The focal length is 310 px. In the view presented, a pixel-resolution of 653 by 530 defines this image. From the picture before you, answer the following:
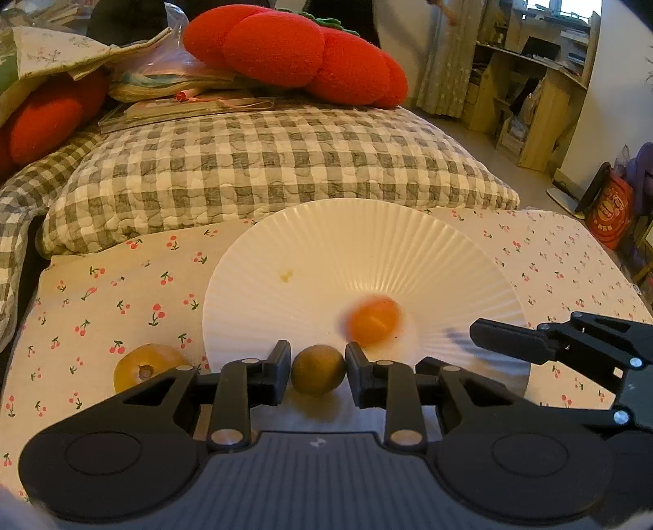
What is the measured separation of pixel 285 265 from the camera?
218 mm

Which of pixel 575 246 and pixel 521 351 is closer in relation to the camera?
pixel 521 351

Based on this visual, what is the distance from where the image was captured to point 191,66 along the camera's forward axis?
14.58 inches

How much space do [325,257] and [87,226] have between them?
0.23 metres

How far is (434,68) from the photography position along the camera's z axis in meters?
1.67

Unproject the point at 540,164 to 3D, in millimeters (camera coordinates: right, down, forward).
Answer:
(1459, -746, 1479)

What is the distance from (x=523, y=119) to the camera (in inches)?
52.71

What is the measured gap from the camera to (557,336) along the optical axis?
12.1 centimetres

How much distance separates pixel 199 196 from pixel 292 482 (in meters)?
0.27

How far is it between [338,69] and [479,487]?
0.41 metres

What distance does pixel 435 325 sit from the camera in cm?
20.7

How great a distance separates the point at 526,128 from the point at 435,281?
1.87 metres

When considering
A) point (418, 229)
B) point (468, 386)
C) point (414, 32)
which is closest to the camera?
point (468, 386)

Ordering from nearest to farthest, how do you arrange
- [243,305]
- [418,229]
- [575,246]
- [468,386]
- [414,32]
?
[468,386]
[243,305]
[418,229]
[575,246]
[414,32]

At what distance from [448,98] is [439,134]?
200.1cm

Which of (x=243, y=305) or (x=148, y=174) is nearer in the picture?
(x=243, y=305)

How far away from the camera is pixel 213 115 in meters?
0.33

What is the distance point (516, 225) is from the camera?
1.107ft

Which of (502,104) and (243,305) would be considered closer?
(243,305)

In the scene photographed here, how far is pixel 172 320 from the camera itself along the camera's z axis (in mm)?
208

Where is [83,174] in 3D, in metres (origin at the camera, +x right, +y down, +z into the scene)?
(-0.247, -0.109, 0.235)

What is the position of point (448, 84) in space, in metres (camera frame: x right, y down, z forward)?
(0.949, -1.406, 1.716)

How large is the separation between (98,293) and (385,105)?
17.75 inches
